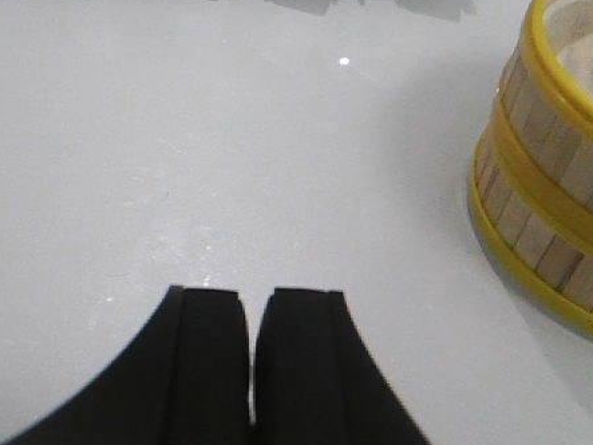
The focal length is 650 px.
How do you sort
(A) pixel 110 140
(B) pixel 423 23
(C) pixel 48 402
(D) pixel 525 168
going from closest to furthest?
(C) pixel 48 402 < (D) pixel 525 168 < (A) pixel 110 140 < (B) pixel 423 23

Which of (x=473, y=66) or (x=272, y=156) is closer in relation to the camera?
(x=272, y=156)

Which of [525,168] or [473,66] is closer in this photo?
[525,168]

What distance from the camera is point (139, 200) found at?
0.427 metres

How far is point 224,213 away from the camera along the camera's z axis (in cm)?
42.6

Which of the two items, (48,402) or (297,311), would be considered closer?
(297,311)

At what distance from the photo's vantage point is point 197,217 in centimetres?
42.1

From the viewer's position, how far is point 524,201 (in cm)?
37.9

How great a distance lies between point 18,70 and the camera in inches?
19.77

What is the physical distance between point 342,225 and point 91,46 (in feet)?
0.879

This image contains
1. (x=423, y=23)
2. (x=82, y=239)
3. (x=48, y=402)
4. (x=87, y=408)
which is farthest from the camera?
(x=423, y=23)

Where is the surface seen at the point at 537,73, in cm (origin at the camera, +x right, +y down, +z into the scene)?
(12.3, -7.6, 34.2)

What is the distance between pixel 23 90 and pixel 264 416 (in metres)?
0.467

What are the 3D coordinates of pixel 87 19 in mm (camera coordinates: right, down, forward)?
(-181, -175, 552)

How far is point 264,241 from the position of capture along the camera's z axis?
0.413m

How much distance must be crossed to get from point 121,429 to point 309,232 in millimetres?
348

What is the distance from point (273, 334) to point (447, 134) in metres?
0.415

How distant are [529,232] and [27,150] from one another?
1.082ft

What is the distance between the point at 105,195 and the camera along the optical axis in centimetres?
42.7

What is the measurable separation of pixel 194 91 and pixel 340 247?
0.180 metres

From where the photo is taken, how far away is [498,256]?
1.355ft

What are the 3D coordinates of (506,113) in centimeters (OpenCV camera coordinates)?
(12.2, -6.4, 39.0)

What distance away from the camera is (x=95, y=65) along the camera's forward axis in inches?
20.24
